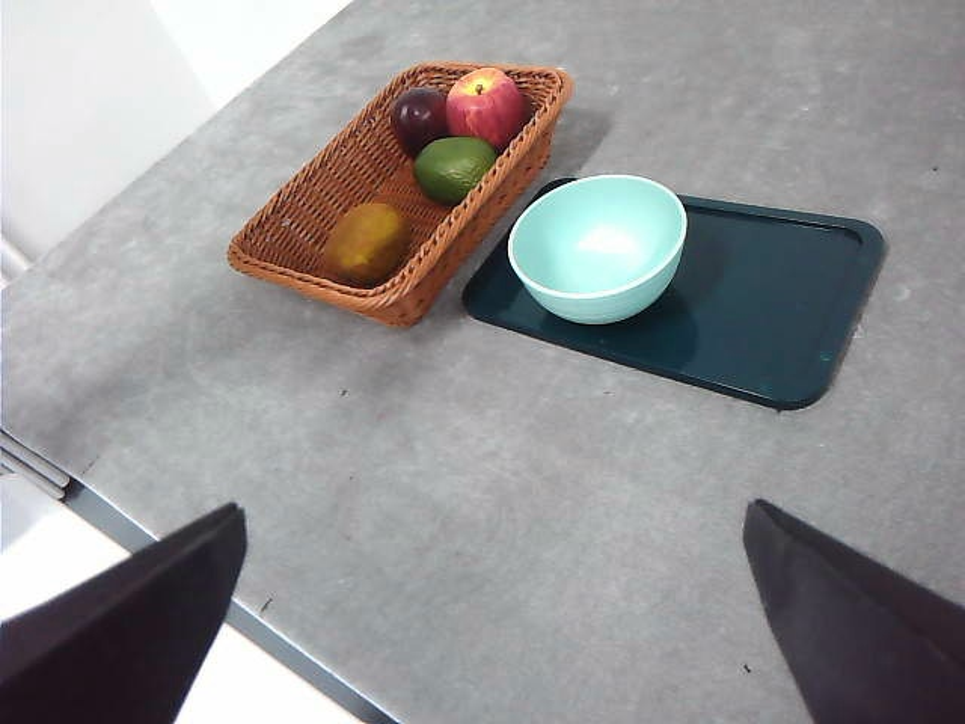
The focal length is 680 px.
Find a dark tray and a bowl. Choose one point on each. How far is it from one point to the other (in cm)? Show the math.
Dark tray: at (784, 302), depth ~ 44.6 cm
Bowl: at (599, 245), depth ~ 50.8 cm
Difference across the image ~ 12.1 cm
Depth difference = 50.8 - 44.6 = 6.2 cm
Total distance = sqrt(difference across the image**2 + depth difference**2) = sqrt(12.1**2 + 6.2**2) = 13.6 cm
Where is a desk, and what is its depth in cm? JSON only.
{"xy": [498, 498], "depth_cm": 41.5}
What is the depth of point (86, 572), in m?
0.470
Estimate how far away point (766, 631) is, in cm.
33.1
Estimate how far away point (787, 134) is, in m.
0.552
